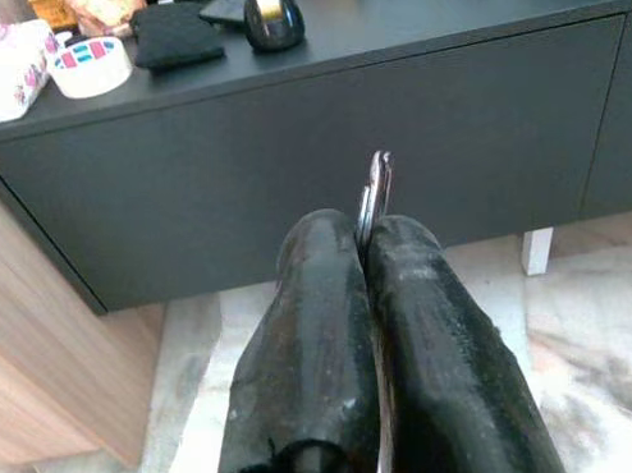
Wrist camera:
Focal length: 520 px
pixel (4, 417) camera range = 28.8 inches
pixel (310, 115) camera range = 24.6 inches
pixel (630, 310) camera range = 35.6 inches
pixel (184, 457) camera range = 34.8 inches
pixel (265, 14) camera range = 23.3 inches
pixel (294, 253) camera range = 3.1 inches
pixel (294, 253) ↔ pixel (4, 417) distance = 32.4 inches
